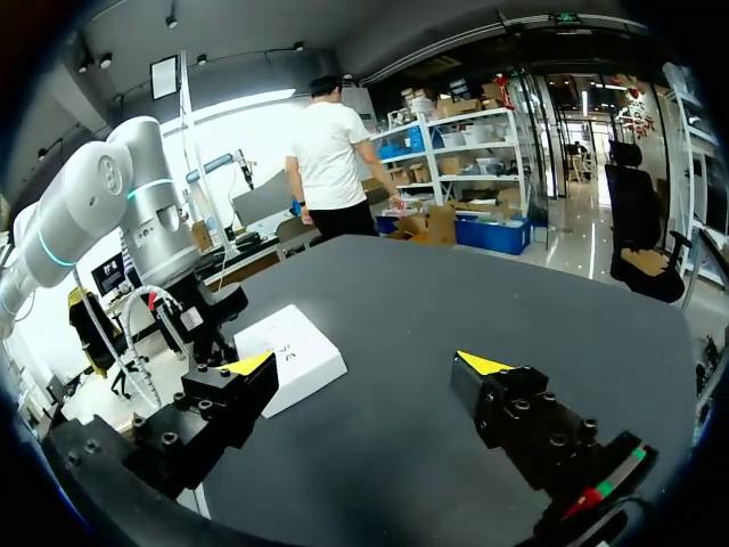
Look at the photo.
**Question:** Is the spot at pixel [477, 347] less than 20 centimetres away from where the picture was taken?
**Answer:** No

**Question:** Determine whether the spot at pixel [494, 229] is positioned farther from the camera than the spot at pixel [466, 165].
**Answer:** No

**Question:** camera to the spot at pixel [386, 78] distance pls
Measure in cm. Reply in plain English.
**Answer:** About 311 centimetres.

**Question:** How far from the spot at pixel [494, 229] is the spot at pixel [570, 219] (cm)? Reply in plain English.
**Answer:** About 157 centimetres apart.

